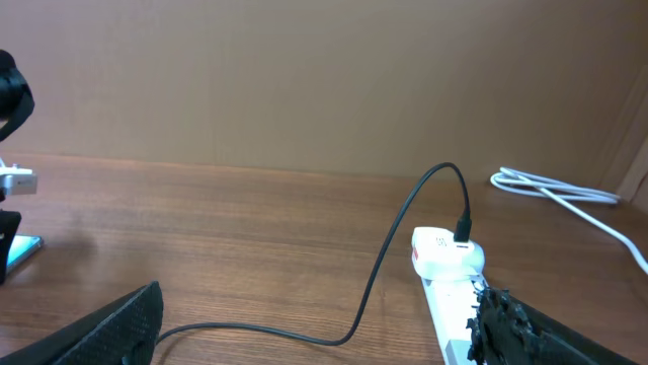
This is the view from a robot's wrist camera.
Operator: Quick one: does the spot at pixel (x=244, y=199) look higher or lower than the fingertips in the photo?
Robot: Higher.
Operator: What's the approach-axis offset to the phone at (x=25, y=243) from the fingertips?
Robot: About 23.9 centimeters.
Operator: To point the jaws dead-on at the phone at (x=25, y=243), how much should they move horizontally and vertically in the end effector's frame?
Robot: Left by 34.5 centimeters, then down by 15.1 centimeters.
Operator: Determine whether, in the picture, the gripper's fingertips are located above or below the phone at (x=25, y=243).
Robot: Below.
